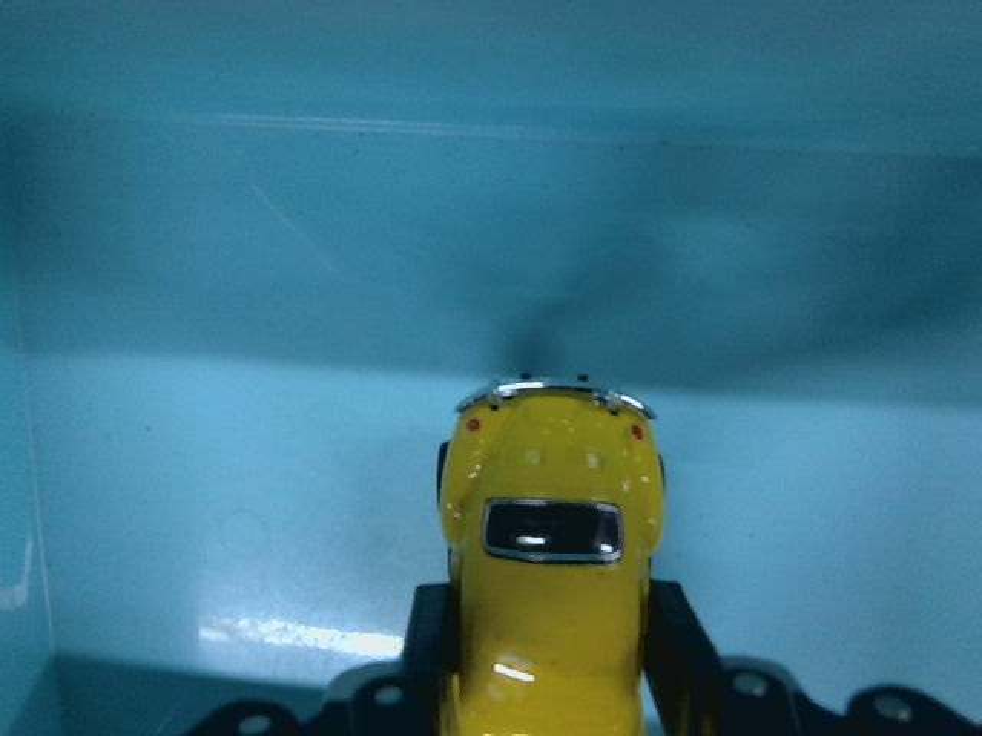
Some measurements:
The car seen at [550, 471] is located 4.4 cm from the end effector's fingertips.
